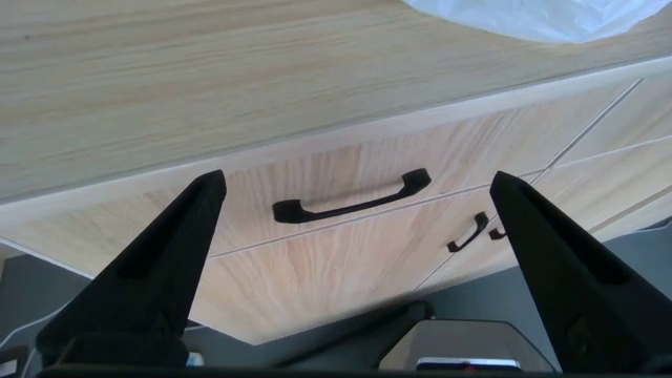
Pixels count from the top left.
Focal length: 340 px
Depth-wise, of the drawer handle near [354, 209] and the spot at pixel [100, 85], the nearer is the spot at pixel [100, 85].
